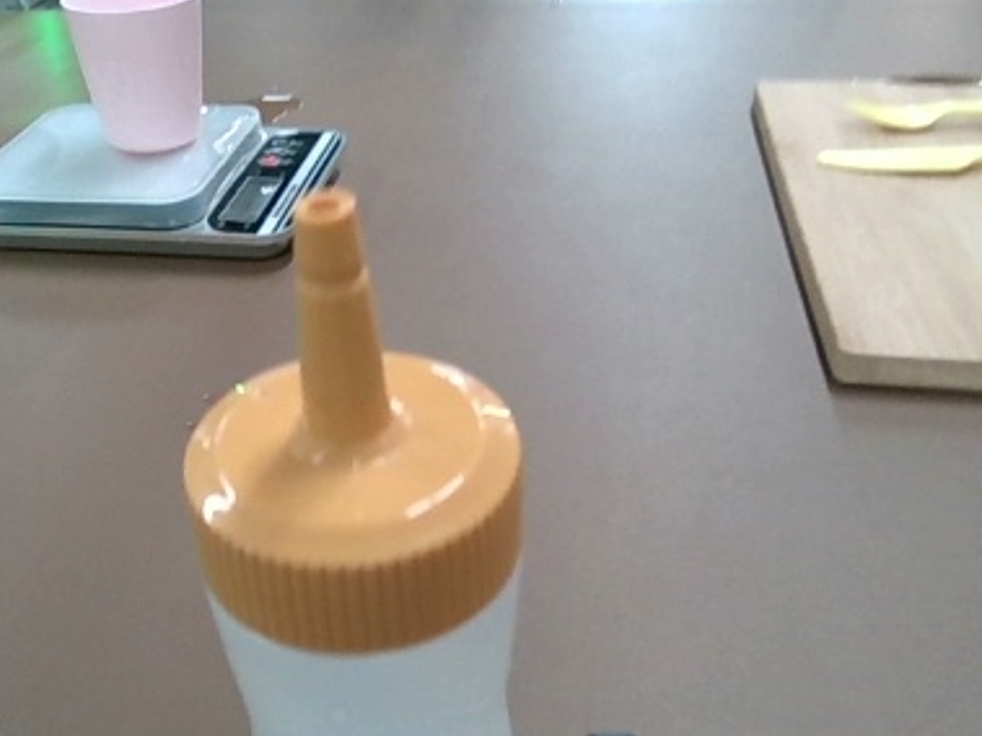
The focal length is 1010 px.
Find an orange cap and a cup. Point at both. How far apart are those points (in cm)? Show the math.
Orange cap: at (356, 472), depth ≈ 14.2 cm
Cup: at (138, 27), depth ≈ 52.4 cm
Offset in the image plane ≈ 23.4 cm
Depth offset = 52.4 - 14.2 = 38.2 cm
Straight-line distance = √(offset in the image plane² + depth offset²) = √(23.4² + 38.2²) = 44.8 cm
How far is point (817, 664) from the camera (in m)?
0.309
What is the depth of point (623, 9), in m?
0.885
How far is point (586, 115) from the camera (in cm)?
68.5
